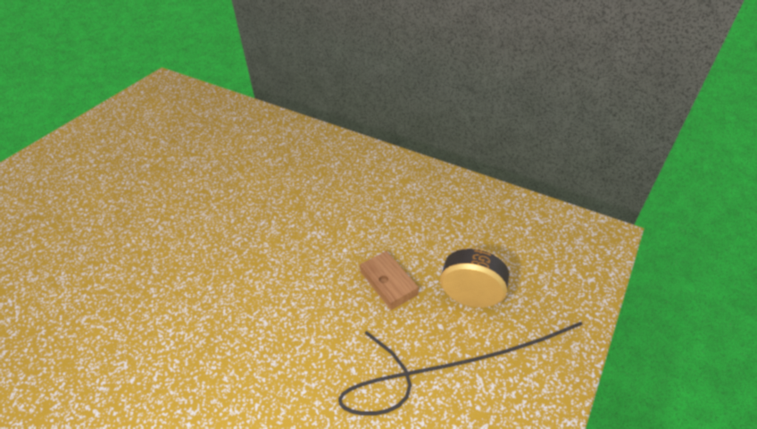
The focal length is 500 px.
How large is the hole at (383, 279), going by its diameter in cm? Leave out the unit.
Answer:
1.3
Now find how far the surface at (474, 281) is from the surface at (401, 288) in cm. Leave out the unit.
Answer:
10.2
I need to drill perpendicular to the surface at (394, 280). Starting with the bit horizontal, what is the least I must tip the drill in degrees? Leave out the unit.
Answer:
90
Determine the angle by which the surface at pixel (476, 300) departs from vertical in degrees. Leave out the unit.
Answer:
0
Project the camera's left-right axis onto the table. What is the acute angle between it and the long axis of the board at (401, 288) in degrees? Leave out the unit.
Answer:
57
